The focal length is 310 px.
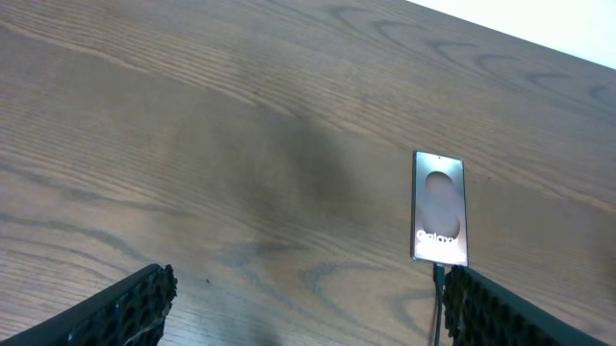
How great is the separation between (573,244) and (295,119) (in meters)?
0.449

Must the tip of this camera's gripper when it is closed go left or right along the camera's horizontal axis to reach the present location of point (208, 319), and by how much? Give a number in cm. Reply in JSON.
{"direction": "left", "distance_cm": 11.1}

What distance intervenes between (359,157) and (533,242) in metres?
0.279

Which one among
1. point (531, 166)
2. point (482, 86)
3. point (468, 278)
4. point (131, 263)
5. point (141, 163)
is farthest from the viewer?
point (482, 86)

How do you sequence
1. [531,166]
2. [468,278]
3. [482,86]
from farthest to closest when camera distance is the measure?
[482,86]
[531,166]
[468,278]

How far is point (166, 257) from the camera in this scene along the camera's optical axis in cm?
35.9

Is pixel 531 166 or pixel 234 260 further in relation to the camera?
pixel 531 166

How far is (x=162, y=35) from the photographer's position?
485 millimetres

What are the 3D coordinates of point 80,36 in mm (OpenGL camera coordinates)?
(-341, 204, -459)

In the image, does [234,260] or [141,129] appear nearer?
[234,260]

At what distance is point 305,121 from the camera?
0.463 m

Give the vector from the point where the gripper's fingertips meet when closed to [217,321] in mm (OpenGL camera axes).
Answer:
(-102, -129, -246)

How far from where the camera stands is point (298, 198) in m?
0.413

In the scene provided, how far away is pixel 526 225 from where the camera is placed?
0.455 m

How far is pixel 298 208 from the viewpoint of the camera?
407mm

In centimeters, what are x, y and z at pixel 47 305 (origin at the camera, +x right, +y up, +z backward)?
(-27.4, -13.7, -32.2)

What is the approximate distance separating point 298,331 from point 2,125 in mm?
443

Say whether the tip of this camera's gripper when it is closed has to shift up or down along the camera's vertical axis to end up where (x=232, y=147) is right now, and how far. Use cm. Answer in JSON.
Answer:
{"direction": "up", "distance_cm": 6.9}

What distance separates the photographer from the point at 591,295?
1.402ft

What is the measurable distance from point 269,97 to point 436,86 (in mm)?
291

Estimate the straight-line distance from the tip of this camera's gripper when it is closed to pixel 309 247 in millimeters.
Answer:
300

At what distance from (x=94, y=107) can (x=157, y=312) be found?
42.9 cm

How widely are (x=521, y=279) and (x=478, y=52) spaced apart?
0.416 metres

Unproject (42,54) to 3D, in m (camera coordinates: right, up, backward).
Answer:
(-0.377, 0.168, -0.436)

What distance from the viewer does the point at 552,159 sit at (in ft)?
1.691

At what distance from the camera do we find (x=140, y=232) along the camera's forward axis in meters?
0.364
